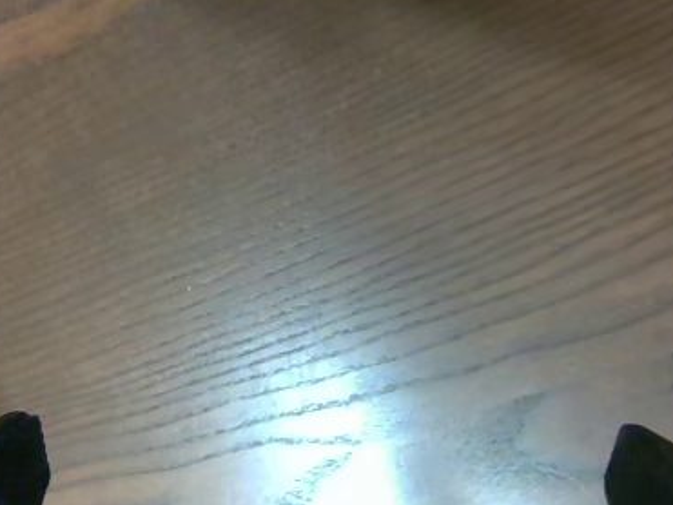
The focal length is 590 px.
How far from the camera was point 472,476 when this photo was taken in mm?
233

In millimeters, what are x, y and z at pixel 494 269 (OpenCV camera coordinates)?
(57, 6, 213)

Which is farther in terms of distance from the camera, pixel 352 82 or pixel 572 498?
pixel 572 498

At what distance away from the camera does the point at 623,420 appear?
222 mm

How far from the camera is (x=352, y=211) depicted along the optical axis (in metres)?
0.213

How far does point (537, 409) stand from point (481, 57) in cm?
13.0

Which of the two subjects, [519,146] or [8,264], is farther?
[8,264]

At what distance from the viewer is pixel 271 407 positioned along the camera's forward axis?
0.234 meters

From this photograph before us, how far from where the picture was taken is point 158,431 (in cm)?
24.1

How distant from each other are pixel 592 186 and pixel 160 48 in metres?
0.158

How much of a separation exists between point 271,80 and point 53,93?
8.2 centimetres

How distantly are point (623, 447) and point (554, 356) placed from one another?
0.132 metres

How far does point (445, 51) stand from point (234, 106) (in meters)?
0.075

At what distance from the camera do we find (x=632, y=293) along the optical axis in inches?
8.29

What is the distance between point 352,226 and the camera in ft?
0.703

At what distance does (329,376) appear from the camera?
9.00 inches

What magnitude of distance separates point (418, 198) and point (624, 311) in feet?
0.276

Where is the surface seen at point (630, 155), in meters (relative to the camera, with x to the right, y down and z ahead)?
(0.099, -0.033, 0.200)

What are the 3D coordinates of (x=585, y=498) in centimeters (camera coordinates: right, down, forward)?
(9.6, 9.5, 23.0)

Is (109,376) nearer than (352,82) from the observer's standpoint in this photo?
No

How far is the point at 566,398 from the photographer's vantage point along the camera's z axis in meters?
0.222
